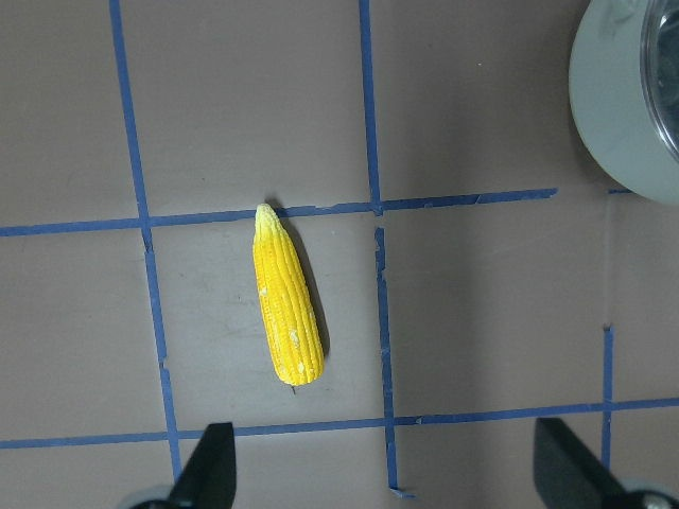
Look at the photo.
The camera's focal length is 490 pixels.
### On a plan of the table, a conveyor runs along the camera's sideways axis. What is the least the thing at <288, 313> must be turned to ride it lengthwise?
79°

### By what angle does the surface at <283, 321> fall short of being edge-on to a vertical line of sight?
89°

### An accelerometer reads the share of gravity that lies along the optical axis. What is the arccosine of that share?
10°

